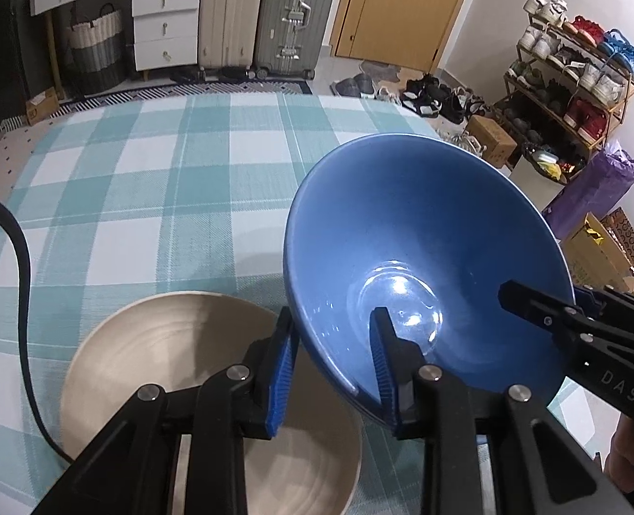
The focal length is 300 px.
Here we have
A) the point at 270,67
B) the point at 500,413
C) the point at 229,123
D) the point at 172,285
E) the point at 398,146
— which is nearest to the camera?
the point at 500,413

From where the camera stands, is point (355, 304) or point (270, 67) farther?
point (270, 67)

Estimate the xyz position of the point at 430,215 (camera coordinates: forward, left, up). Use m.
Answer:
(0.215, -0.086, 0.031)

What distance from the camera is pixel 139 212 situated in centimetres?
31.4

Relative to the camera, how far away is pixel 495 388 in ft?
0.498

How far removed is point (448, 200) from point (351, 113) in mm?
403

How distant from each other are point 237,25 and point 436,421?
218.4cm

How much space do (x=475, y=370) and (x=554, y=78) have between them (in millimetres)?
2171

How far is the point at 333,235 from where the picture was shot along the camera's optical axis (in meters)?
0.178

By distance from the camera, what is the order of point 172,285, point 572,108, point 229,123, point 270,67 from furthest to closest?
point 270,67 → point 572,108 → point 229,123 → point 172,285

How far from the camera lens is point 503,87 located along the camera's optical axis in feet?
6.076

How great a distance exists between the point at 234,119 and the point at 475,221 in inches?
16.29

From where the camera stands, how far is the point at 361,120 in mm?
527

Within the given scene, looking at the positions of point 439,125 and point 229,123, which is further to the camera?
point 439,125

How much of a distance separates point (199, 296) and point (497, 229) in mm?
247

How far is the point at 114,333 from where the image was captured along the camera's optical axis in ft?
0.661

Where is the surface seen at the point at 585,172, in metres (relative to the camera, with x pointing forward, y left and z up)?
(1.124, -1.504, 0.454)

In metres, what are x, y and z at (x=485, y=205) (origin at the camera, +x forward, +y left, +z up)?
(0.206, -0.131, 0.039)

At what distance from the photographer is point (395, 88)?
81.01 inches

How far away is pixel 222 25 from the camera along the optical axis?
1456 mm

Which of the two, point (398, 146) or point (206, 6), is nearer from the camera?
point (398, 146)

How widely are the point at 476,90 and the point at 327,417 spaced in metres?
2.947

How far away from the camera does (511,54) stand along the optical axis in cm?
165.7
